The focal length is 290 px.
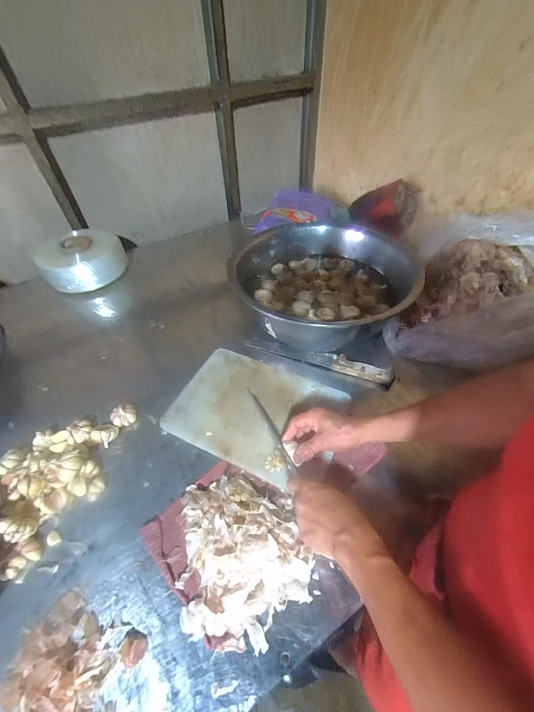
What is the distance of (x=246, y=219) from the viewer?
49.65 inches

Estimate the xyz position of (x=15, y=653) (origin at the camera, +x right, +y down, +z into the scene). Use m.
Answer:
(-0.333, 0.394, 0.386)

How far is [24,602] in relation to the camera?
0.426 m

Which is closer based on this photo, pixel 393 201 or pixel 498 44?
pixel 498 44

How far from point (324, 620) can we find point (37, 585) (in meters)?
0.425

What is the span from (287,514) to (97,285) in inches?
33.38

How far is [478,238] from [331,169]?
2.488 feet

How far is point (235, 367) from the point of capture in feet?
2.207

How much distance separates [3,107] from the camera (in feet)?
2.387

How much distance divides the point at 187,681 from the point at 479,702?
338mm

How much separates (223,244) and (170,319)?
48.7cm

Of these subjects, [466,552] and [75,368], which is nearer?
[466,552]

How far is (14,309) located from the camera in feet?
2.909

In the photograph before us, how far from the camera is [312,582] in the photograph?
1.409 ft

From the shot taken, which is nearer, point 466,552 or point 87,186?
point 466,552

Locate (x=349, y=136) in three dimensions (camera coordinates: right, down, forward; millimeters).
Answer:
(324, -861, 1142)

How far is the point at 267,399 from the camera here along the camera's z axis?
24.45 inches

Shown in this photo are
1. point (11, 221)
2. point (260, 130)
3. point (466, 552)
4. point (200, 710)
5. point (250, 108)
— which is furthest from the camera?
point (260, 130)

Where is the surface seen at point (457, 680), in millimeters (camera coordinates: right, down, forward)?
(144, 246, 221)

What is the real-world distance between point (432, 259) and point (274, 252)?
418 millimetres

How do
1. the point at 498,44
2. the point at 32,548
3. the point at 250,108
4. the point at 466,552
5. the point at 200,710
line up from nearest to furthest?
the point at 466,552 → the point at 200,710 → the point at 32,548 → the point at 498,44 → the point at 250,108

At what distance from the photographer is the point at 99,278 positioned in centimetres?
89.0

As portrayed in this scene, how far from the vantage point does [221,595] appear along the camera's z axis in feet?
1.312
